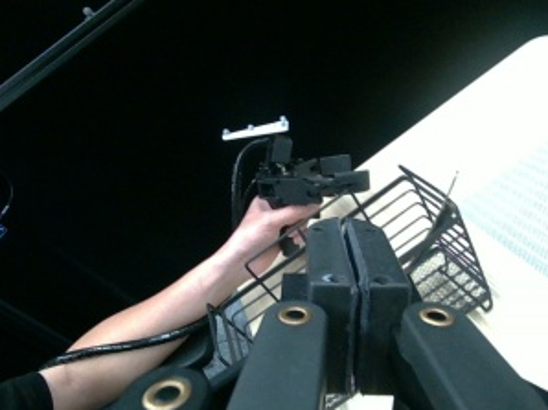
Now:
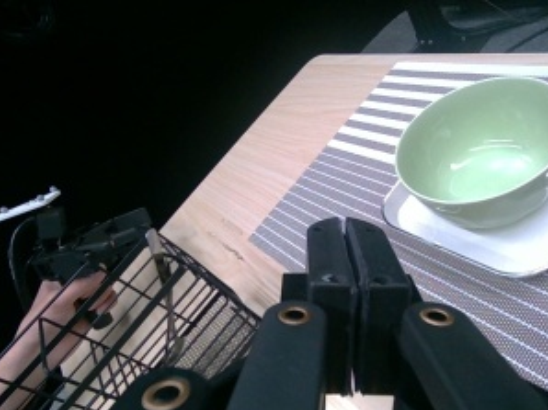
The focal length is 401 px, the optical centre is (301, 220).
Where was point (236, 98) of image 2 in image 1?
[399, 68]
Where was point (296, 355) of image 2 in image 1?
on the gripper
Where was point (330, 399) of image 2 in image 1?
out of view
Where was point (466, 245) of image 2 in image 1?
out of view
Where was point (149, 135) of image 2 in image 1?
[311, 88]
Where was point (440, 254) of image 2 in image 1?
out of view
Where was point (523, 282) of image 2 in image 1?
out of view
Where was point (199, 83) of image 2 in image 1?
[369, 46]
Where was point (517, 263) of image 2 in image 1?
out of view
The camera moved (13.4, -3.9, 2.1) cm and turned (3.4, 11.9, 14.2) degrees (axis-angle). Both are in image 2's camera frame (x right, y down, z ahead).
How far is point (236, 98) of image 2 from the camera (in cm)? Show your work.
In image 1: (399, 68)
Lens distortion: small
With the camera's turn undone = (399, 68) rotated by (-3.4, -11.9, -14.2) degrees = (278, 89)
Parallax in x = 278 − 236 = 42 px
Pixels from centre = 278 − 301 = -23 px
Depth = (focal length × move right − pixels from centre × move ahead) ÷ parallax = (401 × 13.4 − (-23) × 2.1) ÷ 42 = (5373.4 − (-48.3)) ÷ 42 = 5421.7 ÷ 42 = 129.1 cm
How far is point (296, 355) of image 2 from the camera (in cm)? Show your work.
In image 1: it moves with the camera, so can't triangulate
Depth by eye ≈ 6.1 cm
